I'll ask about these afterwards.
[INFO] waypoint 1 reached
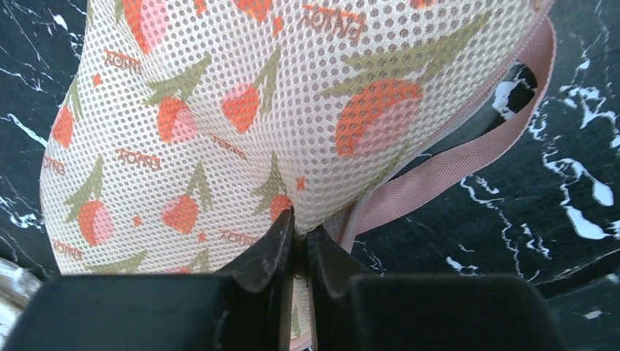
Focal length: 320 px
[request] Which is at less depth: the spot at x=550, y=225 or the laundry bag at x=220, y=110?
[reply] The laundry bag at x=220, y=110
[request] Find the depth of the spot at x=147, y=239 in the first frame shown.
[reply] 0.179m
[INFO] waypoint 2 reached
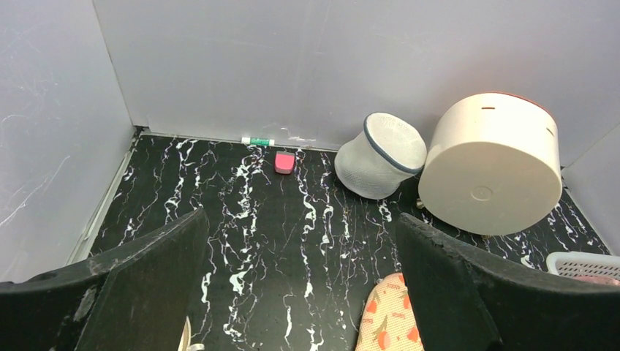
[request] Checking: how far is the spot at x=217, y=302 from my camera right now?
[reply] 0.518m
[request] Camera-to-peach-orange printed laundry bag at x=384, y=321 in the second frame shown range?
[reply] 0.512m
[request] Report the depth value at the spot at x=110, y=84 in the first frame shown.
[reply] 0.153m
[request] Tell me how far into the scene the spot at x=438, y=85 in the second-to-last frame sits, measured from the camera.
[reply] 0.097m
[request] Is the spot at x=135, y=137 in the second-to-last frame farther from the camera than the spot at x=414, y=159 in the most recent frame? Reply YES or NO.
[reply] NO
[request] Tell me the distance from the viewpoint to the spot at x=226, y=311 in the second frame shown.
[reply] 0.512m
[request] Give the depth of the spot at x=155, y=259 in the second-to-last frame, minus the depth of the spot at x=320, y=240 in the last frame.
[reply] -0.442m
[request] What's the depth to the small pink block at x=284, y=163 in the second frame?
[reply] 0.721m
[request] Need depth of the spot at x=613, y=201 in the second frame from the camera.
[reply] 0.773m
